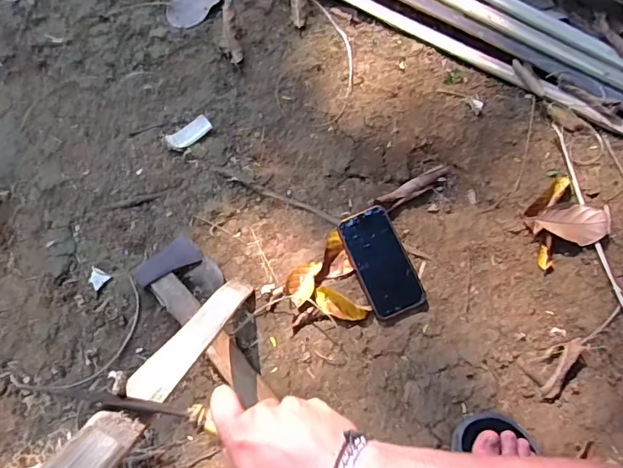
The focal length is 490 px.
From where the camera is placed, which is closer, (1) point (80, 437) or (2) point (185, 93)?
(1) point (80, 437)

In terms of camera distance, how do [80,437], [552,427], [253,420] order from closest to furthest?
[80,437] < [253,420] < [552,427]

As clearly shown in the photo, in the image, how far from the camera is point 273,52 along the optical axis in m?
0.82

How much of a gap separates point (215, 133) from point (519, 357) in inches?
21.27

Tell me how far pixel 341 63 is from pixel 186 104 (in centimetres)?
25.9

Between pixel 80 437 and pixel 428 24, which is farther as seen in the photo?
pixel 428 24

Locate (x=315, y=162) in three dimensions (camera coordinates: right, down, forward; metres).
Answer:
(0.006, -0.108, 0.748)

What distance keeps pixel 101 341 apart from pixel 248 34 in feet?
1.76

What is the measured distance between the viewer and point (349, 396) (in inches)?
25.04

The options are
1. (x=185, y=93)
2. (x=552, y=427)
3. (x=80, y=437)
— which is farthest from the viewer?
(x=185, y=93)

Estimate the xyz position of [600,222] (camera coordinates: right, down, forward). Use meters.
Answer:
(0.407, -0.016, 0.683)

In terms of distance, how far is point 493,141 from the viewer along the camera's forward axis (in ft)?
2.45

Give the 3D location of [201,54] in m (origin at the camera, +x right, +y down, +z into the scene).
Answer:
(-0.183, -0.300, 0.820)

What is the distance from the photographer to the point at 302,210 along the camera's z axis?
718mm

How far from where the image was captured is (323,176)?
0.74 metres

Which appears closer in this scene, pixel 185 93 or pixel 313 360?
pixel 313 360

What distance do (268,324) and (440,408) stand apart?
245mm

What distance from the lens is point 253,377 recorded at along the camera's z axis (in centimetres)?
62.8

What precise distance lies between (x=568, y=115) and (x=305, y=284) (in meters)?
0.49

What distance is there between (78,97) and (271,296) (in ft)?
1.48

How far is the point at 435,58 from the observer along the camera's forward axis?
807 mm

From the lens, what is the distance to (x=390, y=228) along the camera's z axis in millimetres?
680

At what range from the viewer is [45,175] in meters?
0.74
